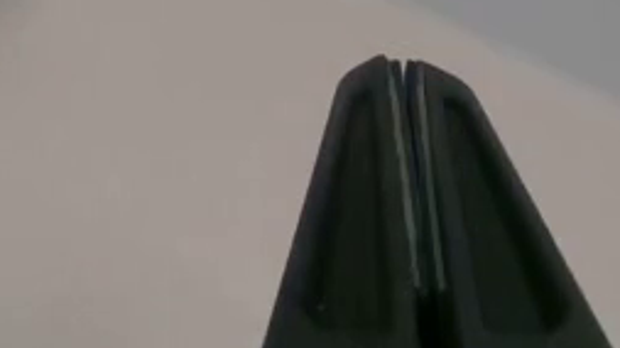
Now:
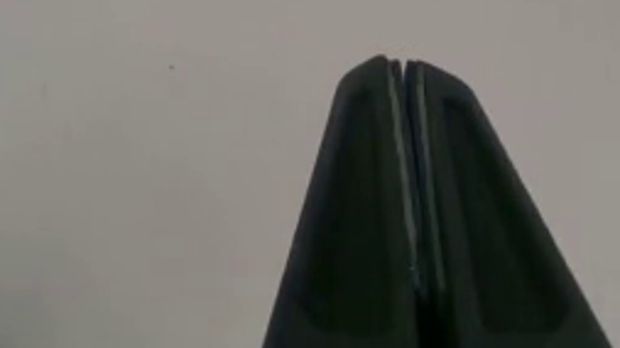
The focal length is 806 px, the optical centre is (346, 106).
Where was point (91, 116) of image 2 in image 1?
[93, 292]
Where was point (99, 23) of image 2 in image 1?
[127, 205]
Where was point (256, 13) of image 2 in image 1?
[268, 241]
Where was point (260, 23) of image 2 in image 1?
[270, 252]
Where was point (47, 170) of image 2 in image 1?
[36, 332]
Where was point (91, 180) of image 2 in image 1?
out of view
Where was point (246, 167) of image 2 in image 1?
out of view
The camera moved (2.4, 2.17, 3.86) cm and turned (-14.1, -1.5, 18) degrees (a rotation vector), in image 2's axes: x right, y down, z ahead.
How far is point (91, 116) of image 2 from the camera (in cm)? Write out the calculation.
In image 1: (93, 292)
Lens distortion: small
With the camera's turn undone = (93, 292) rotated by (14.1, 1.5, -18) degrees = (161, 155)
Shift in x = 161 - 91 = 70 px
Pixels from centre = 161 - 346 = -185 px
Depth = (focal length * move right - pixels from centre * move ahead) / shift = (806 * 2.4 - (-185) * 3.86) / 70 = (1934.4 - (-714.1)) / 70 = 2648.5 / 70 = 37.8 cm
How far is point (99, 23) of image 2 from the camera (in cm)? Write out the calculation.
In image 1: (127, 205)
Lens distortion: small
With the camera's turn undone = (127, 205) rotated by (14.1, 1.5, -18) degrees = (161, 68)
Shift in x = 161 - 99 = 62 px
Pixels from centre = 161 - 346 = -185 px
Depth = (focal length * move right - pixels from centre * move ahead) / shift = (806 * 2.4 - (-185) * 3.86) / 62 = (1934.4 - (-714.1)) / 62 = 2648.5 / 62 = 42.7 cm
